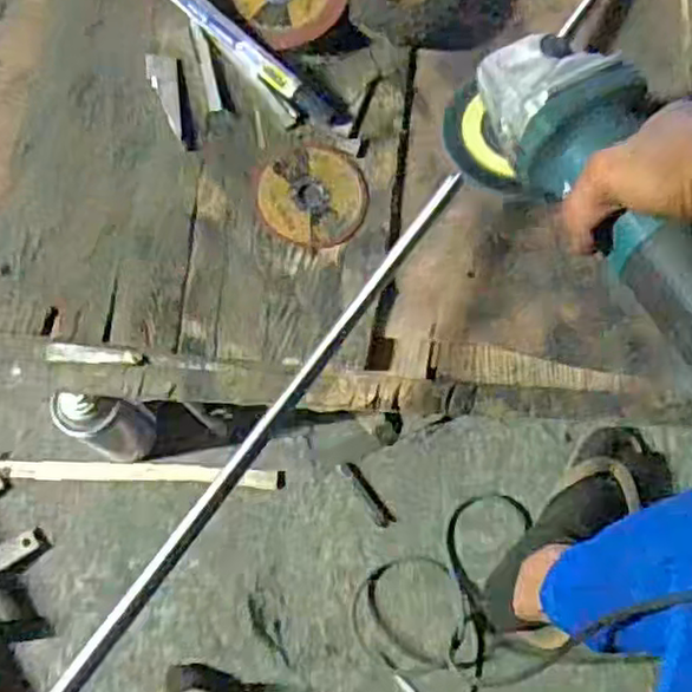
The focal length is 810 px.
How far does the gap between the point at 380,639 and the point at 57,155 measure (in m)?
0.576

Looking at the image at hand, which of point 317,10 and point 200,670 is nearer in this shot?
point 317,10

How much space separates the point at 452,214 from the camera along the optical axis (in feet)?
1.736

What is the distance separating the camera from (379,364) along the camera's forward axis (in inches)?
20.11

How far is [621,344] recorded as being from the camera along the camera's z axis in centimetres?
51.6

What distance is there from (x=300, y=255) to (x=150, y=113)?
0.134m

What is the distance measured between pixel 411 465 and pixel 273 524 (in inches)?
6.30

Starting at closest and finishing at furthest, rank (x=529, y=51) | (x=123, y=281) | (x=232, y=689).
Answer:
(x=529, y=51) → (x=123, y=281) → (x=232, y=689)

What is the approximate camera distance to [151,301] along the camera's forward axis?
0.496 meters

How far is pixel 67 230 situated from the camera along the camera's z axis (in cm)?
49.9

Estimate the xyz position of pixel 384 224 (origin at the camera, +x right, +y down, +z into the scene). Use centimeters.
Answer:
(2.5, -8.0, 53.4)

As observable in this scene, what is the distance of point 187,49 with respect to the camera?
52.9cm

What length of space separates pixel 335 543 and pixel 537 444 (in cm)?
24.3

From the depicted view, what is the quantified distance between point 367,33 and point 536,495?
1.742 feet

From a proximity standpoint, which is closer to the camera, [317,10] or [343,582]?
[317,10]

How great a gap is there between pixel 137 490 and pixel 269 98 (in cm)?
51.1

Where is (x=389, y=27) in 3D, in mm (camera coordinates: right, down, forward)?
(29, -218, 544)

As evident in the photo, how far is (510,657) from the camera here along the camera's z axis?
0.819 metres

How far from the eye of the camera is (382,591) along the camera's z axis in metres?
0.853

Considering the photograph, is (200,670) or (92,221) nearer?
(92,221)

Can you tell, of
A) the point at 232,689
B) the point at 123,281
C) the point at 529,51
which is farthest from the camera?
the point at 232,689

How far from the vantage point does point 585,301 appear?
52.2cm

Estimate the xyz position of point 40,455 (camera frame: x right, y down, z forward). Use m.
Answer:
(-0.335, 0.119, 0.905)
